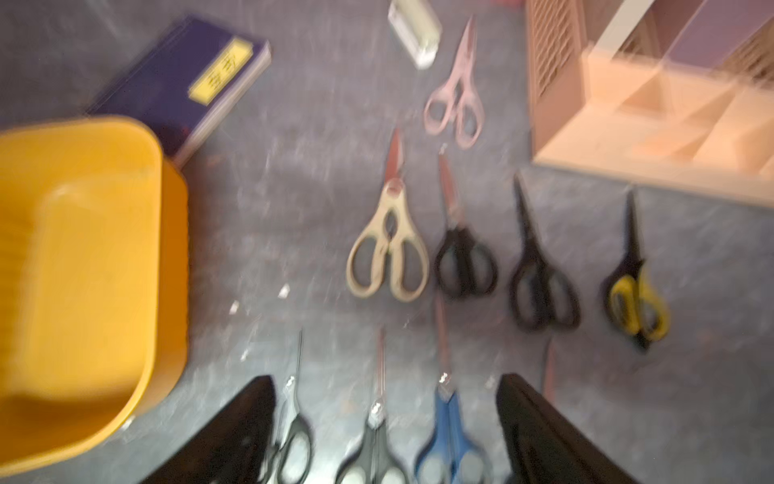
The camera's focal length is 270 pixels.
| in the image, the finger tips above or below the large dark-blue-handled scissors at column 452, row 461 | above |
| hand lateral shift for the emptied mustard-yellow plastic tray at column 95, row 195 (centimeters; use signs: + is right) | -31.1 |
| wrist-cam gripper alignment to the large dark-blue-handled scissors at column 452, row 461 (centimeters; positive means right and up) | +6.2, -18.8 |
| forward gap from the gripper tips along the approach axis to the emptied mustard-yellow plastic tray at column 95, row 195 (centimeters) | 21.5 |
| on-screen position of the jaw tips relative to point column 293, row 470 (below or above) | above |
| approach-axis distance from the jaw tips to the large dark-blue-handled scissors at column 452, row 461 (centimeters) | 7.3 |
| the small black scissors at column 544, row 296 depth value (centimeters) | 29.2 |
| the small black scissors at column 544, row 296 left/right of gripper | right |
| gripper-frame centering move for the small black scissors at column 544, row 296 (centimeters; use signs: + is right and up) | +17.2, -9.4 |
